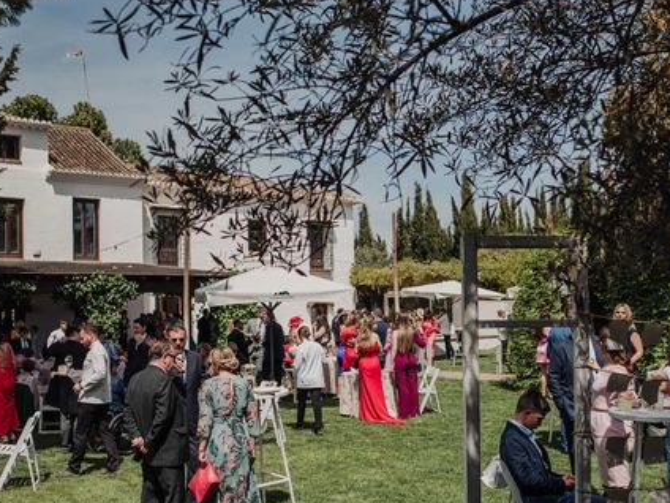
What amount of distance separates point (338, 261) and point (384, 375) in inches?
1115

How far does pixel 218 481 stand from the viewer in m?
8.07

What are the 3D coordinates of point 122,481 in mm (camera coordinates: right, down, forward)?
(-2515, 2723, 11086)

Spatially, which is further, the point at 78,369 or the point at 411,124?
the point at 78,369

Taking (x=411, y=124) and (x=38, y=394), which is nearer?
(x=411, y=124)

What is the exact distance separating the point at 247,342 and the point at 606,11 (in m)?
15.5

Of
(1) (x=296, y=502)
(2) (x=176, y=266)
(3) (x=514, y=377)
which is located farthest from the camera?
(2) (x=176, y=266)

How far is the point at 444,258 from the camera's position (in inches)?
2373

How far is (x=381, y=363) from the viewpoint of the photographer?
18237 millimetres

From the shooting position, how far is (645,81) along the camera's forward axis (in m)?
3.78

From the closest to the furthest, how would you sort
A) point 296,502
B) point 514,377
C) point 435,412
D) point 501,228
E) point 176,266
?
point 501,228 → point 296,502 → point 435,412 → point 514,377 → point 176,266

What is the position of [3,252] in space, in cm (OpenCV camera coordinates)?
(-1208, 3, 3408)

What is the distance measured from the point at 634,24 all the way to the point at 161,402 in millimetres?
5338

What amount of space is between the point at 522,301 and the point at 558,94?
1696 cm

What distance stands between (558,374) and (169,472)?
442 cm

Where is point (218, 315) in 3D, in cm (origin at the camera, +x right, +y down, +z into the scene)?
(-408, 225, 3313)

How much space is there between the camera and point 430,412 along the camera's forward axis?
702 inches

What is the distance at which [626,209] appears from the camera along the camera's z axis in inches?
126

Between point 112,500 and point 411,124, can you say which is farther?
point 112,500

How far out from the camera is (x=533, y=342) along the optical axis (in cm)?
2034

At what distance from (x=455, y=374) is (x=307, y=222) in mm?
23200

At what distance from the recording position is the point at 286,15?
3.48 metres

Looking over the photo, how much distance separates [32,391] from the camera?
14.9 m
